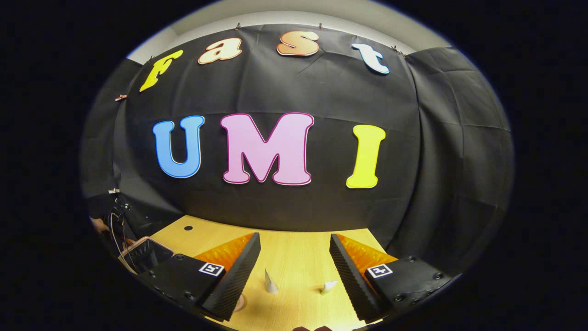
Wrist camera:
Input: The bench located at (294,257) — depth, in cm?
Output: 49.6 centimeters from the camera.
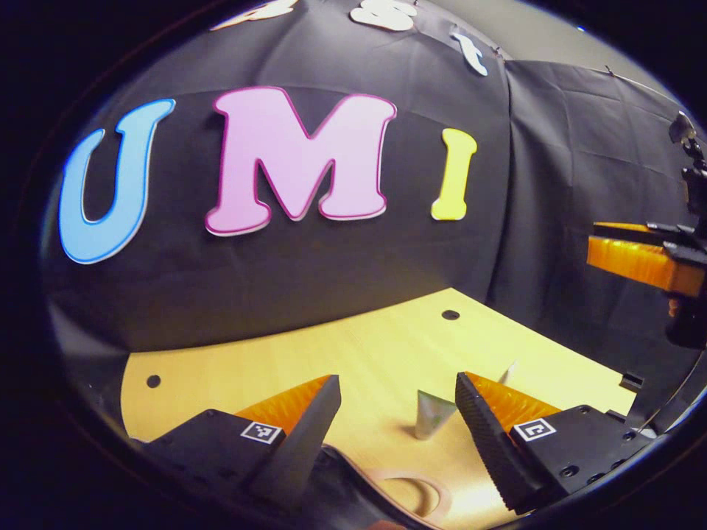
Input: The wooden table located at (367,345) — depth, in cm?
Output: 50.7 centimeters from the camera.
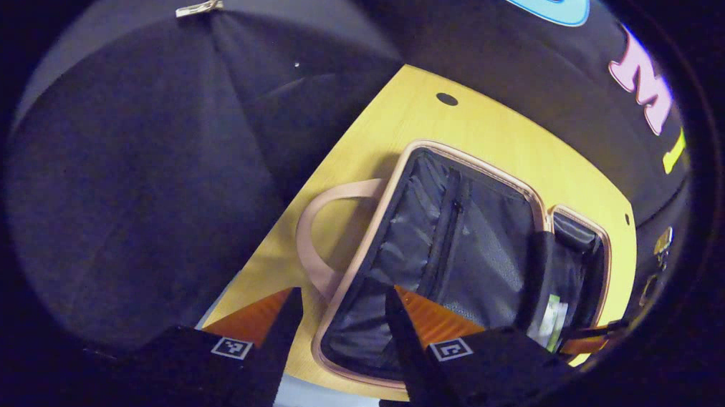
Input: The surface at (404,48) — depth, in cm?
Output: 47.1 centimeters from the camera.
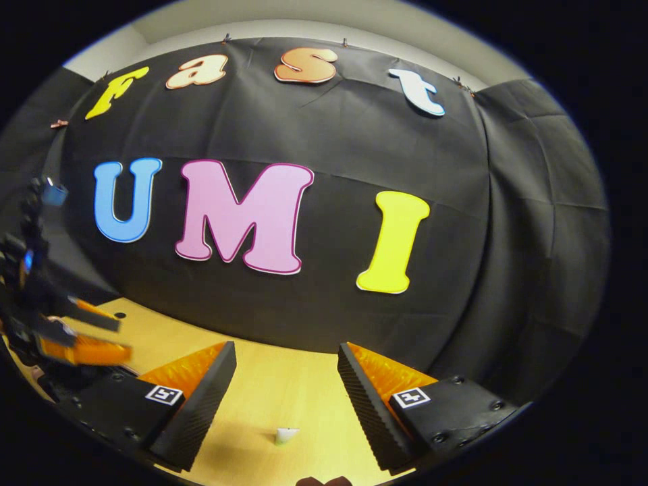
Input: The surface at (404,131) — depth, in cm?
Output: 51.4 centimeters from the camera.
